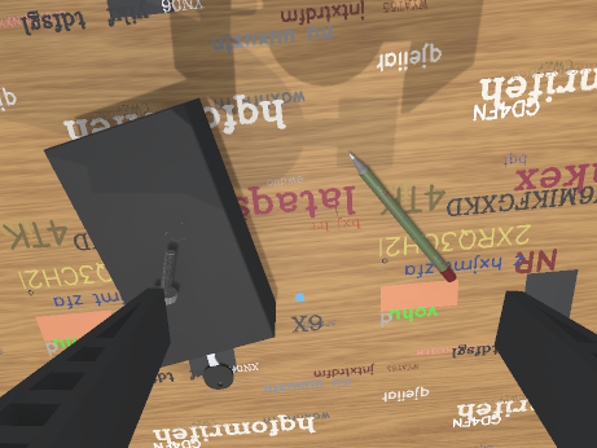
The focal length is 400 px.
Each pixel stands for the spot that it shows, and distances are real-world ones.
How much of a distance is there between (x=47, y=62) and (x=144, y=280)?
0.140m

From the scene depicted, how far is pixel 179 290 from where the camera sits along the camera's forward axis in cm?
24.2

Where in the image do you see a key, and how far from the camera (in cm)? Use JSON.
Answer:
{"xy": [218, 374], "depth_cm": 31.4}

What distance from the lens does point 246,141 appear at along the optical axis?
25.2 cm

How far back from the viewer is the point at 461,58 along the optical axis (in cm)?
23.9

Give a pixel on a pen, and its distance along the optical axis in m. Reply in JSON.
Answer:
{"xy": [404, 220], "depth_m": 0.267}

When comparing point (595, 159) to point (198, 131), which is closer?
point (198, 131)

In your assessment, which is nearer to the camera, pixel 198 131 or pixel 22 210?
pixel 198 131

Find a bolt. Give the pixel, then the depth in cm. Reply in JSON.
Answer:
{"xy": [168, 277], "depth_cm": 22.8}

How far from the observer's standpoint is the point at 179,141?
20.9 centimetres

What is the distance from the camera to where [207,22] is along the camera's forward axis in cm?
22.7

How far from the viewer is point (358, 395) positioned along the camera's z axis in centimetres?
33.0

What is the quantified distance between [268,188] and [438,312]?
0.158 m

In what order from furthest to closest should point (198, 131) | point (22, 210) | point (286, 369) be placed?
point (286, 369)
point (22, 210)
point (198, 131)

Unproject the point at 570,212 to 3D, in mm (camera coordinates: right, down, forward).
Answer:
(184, -8, 278)

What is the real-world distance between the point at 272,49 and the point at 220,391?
0.258m

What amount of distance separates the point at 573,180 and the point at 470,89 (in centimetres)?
9.6

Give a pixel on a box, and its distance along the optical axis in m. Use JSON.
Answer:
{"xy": [179, 210], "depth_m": 0.223}

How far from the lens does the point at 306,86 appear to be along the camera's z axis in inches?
9.52

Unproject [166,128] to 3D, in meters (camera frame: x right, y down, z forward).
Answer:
(-0.069, -0.049, 0.207)

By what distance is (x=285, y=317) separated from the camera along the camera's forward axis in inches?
11.84
